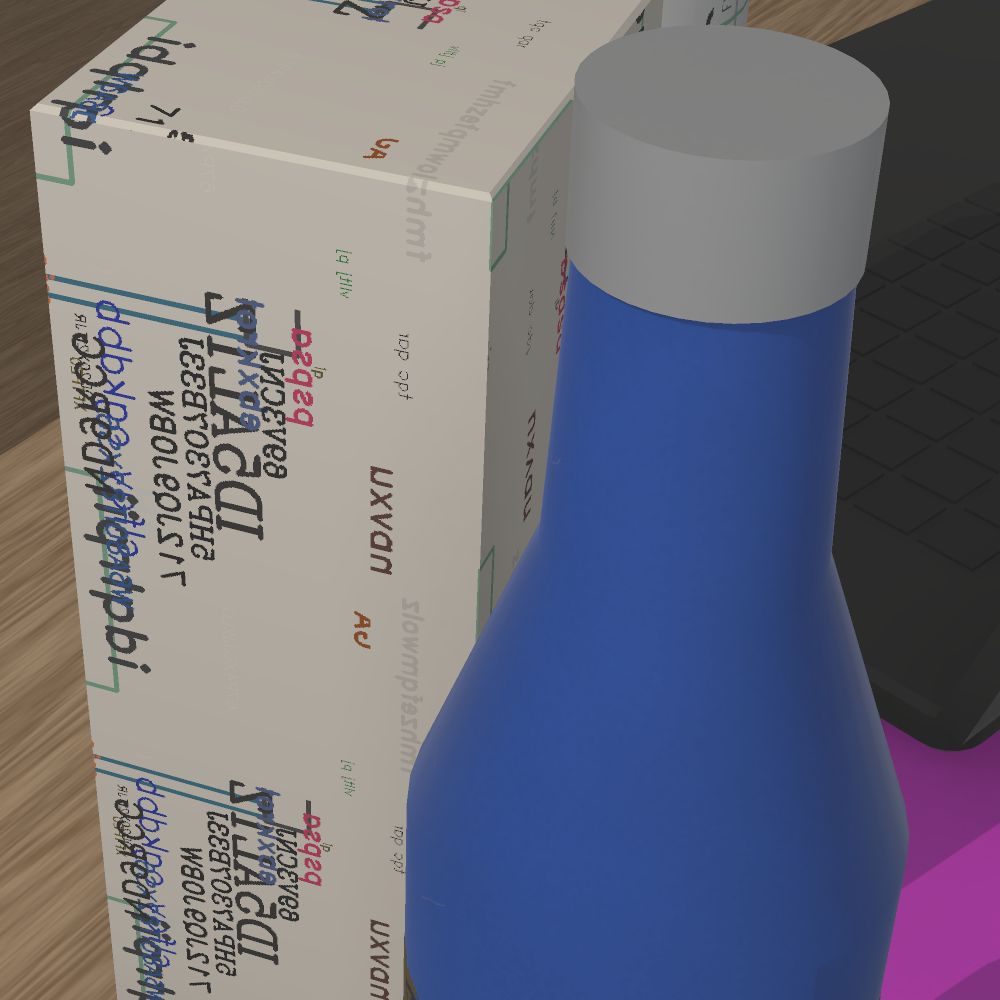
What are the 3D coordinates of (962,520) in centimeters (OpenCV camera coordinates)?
(11.1, 0.5, 52.7)

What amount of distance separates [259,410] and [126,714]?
6.8 cm

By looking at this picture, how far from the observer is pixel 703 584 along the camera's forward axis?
224 mm

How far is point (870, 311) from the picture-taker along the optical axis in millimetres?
607

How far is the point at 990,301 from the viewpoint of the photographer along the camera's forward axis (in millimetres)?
613

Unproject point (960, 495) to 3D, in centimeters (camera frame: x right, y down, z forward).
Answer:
(11.2, -0.1, 53.6)

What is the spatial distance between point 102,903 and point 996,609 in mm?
211

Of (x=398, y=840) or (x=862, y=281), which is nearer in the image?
(x=398, y=840)

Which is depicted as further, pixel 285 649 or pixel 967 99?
pixel 967 99

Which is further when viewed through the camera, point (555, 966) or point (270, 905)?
point (270, 905)

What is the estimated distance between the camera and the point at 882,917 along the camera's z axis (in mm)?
251

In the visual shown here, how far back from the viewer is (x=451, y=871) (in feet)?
0.814

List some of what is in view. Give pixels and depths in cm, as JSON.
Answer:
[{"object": "bottle", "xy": [680, 573], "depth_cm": 22.3}]

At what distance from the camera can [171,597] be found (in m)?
0.327

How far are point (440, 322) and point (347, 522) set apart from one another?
0.038m

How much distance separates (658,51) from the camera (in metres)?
0.215

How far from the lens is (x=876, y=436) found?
1.824 ft

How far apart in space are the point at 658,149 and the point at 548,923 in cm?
8.9
